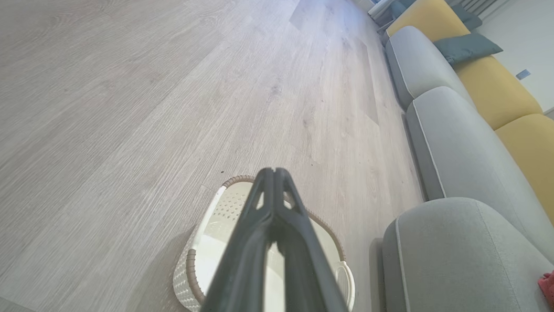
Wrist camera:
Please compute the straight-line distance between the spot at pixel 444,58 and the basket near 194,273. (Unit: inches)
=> 105.2 inches
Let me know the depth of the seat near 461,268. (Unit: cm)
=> 58.1 centimeters
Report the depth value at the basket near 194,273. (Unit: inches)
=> 14.2 inches
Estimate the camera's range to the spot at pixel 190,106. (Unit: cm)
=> 70.8 centimeters
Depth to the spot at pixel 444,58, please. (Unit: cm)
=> 221.5 centimeters
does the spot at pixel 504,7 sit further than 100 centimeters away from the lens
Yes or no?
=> yes
